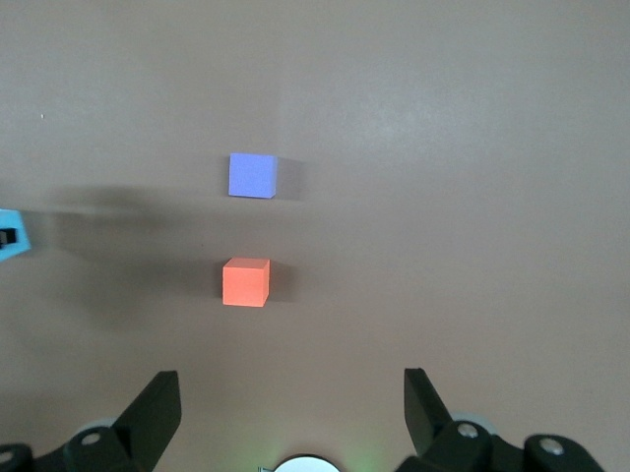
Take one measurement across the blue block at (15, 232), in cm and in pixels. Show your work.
Physical span ≈ 7.1 cm
Edge pixels: (15, 210), (15, 255)
Apparent span = 255 − 210 = 45 px
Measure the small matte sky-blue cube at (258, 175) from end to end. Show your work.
Physical span ≈ 6.6 cm
Edge pixels: (230, 174), (276, 177)
Apparent span = √((276 − 230)² + (177 − 174)²) = 46 px
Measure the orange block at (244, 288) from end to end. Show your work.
Physical span ≈ 7.2 cm
Edge pixels: (244, 305), (246, 259)
Apparent span = √((246 − 244)² + (305 − 259)²) = 46 px
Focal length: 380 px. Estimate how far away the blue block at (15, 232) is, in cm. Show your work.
Distance from the camera = focal length × physical span / apparent span = 380 × 7.1 / 45 = 60.0 cm
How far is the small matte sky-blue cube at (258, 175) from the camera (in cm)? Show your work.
Distance from the camera = focal length × physical span / apparent span = 380 × 6.6 / 46 = 54.5 cm
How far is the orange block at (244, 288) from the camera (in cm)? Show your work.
Distance from the camera = focal length × physical span / apparent span = 380 × 7.2 / 46 = 59.5 cm
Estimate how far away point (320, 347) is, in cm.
65.5
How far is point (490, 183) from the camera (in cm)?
58.8
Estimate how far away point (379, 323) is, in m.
0.642
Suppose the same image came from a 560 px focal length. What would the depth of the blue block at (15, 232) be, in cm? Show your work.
Distance from the camera = focal length × physical span / apparent span = 560 × 7.1 / 45 = 88.4 cm
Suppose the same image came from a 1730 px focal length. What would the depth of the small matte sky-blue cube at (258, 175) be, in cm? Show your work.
Distance from the camera = focal length × physical span / apparent span = 1730 × 6.6 / 46 = 248.2 cm
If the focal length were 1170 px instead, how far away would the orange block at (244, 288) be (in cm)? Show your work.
Distance from the camera = focal length × physical span / apparent span = 1170 × 7.2 / 46 = 183.1 cm
